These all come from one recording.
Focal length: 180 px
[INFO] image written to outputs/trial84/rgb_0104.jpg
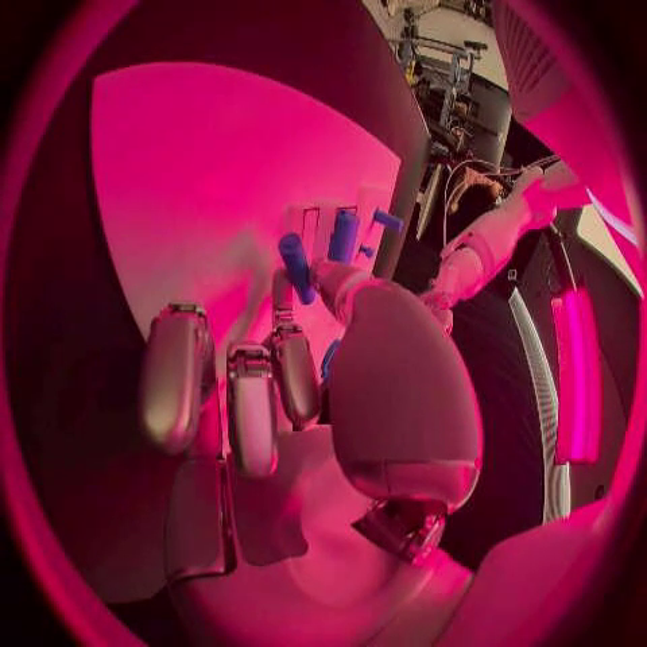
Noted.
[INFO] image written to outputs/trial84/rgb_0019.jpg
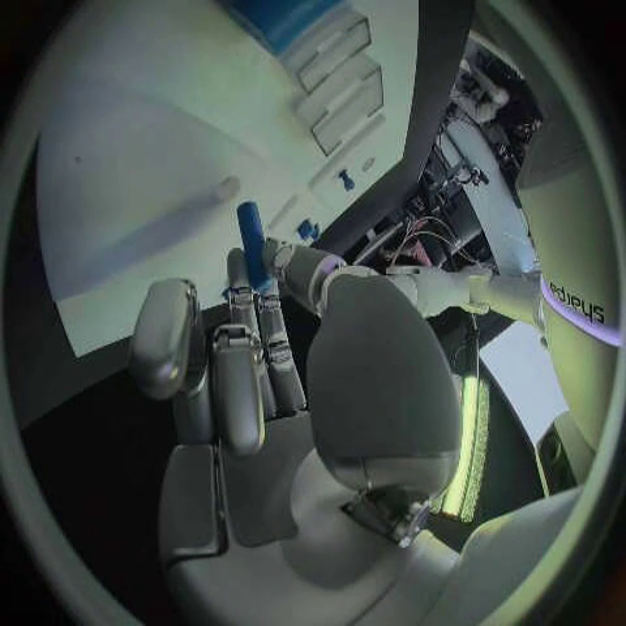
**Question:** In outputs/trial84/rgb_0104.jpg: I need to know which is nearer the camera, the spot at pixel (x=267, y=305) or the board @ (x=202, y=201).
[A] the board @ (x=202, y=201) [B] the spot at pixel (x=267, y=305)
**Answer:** A

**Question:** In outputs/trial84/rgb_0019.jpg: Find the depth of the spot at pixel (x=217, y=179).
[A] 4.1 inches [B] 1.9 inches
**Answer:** A

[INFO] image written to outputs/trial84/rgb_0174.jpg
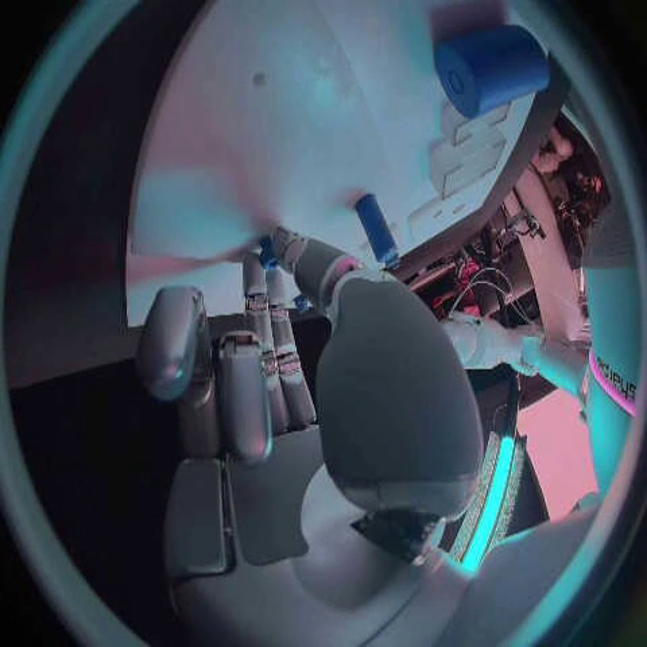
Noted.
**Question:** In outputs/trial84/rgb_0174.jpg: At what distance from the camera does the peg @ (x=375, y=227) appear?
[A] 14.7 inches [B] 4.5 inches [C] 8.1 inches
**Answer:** B

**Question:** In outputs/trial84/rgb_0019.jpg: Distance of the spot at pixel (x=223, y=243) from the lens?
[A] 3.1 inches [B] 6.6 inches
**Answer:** B

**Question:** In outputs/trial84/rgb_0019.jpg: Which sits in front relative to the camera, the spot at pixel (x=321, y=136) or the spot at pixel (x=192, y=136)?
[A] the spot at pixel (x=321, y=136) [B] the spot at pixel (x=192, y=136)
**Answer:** B

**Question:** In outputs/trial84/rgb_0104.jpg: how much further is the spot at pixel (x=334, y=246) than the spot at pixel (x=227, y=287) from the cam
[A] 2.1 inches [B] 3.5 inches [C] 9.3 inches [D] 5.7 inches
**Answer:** A

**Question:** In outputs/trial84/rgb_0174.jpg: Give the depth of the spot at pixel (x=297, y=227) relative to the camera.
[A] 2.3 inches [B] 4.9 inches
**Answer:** B

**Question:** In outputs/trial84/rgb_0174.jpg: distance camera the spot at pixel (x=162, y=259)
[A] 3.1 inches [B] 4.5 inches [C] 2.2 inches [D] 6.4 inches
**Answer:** A

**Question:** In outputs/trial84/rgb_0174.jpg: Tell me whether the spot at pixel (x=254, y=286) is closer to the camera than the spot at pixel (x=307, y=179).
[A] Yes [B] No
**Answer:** B

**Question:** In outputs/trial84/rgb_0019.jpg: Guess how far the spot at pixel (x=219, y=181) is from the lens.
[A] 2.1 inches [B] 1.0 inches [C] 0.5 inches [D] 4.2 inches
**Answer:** D

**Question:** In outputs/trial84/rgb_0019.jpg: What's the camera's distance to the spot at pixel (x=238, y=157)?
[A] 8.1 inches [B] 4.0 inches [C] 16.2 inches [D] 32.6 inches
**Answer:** B

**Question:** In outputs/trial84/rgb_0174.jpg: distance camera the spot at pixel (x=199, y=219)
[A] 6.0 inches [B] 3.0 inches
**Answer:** B

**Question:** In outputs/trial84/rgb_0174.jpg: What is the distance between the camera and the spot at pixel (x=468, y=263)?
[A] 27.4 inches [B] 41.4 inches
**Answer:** B

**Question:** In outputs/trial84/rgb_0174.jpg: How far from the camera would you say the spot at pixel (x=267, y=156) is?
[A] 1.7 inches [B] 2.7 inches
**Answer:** B

